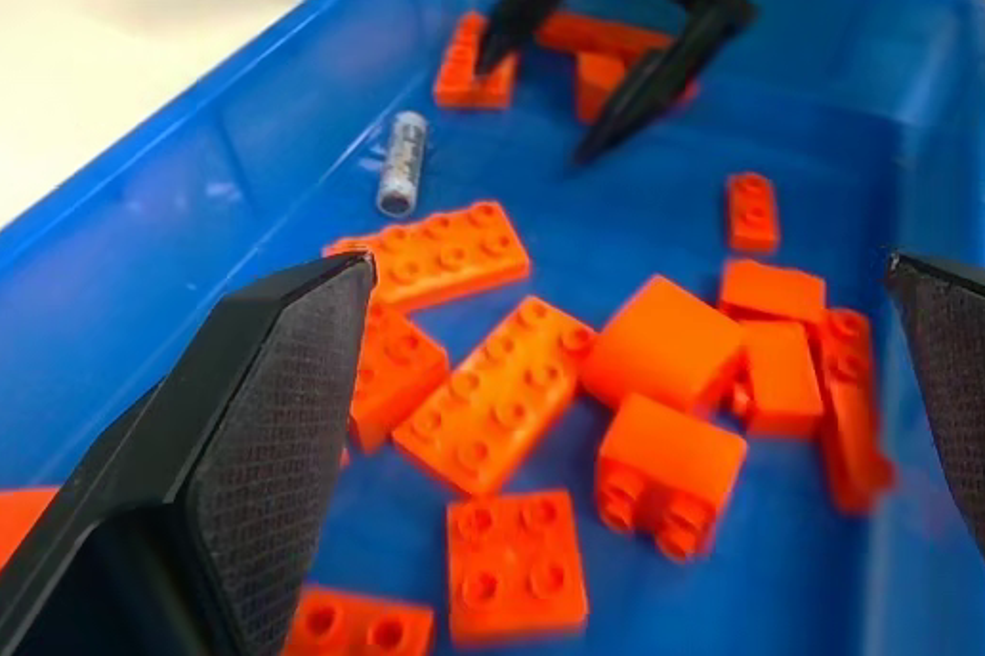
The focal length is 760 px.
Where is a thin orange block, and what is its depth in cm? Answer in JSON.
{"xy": [667, 464], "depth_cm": 17.2}
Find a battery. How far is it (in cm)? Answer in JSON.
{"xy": [407, 136], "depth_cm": 27.9}
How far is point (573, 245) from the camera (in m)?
0.260
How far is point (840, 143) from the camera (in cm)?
30.5
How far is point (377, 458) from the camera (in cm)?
20.2
